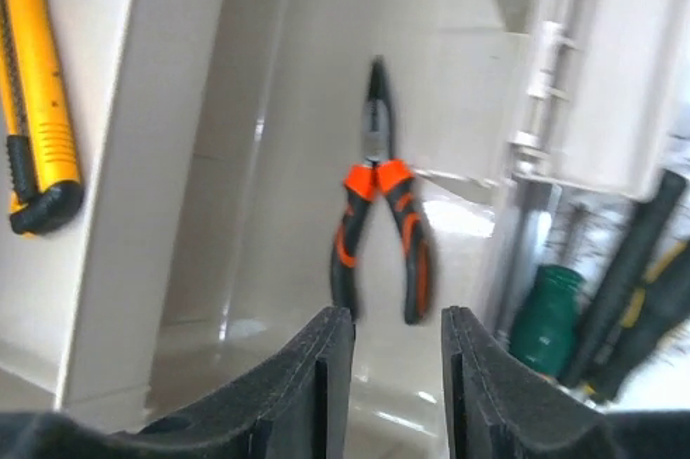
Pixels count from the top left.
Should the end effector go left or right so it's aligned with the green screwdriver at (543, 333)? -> Right
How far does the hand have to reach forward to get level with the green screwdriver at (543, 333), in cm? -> 7.0 centimeters
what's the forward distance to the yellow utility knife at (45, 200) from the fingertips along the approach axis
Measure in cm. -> 9.4 centimeters
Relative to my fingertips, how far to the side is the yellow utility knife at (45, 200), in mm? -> 161 millimeters left
